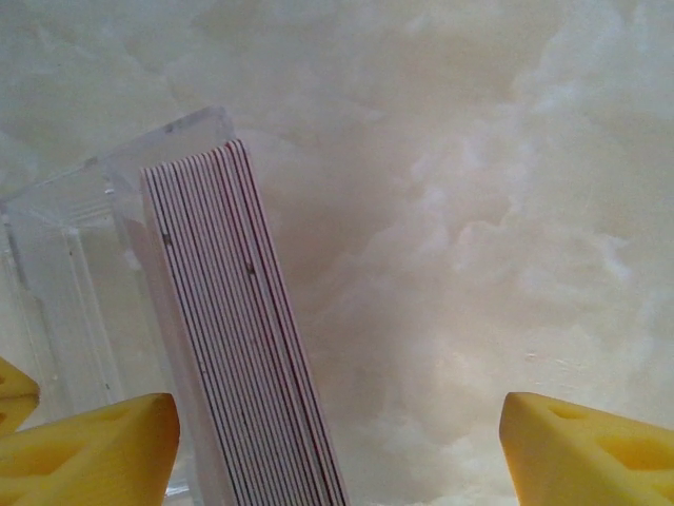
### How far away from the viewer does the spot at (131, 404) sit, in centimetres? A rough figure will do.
8 cm

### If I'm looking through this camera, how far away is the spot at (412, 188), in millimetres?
147 mm

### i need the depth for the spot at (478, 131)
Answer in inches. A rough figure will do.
6 in

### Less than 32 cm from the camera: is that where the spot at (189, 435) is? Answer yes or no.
yes

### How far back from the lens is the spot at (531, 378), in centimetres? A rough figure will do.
14 cm

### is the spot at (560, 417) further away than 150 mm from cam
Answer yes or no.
no

